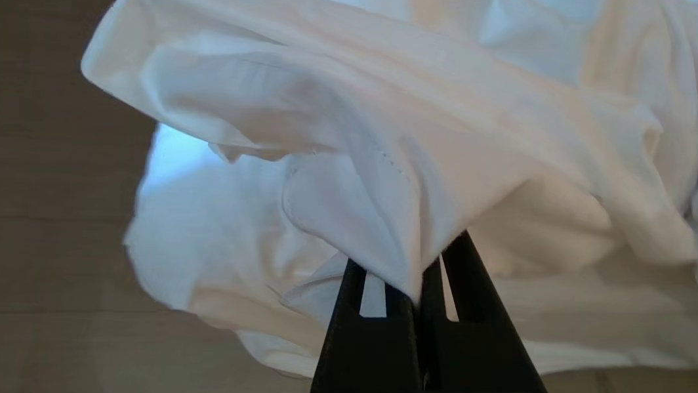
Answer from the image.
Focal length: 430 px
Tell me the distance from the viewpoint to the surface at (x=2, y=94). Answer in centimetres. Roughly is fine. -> 104 cm
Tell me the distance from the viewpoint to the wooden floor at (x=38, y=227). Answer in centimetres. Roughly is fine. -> 91 cm
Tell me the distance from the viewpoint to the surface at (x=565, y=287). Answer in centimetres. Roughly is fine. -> 41 cm
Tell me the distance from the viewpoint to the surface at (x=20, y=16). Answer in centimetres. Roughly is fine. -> 113 cm
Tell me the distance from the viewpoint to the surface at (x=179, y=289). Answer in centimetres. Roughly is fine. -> 40 cm
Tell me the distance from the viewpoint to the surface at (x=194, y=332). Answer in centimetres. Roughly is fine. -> 85 cm
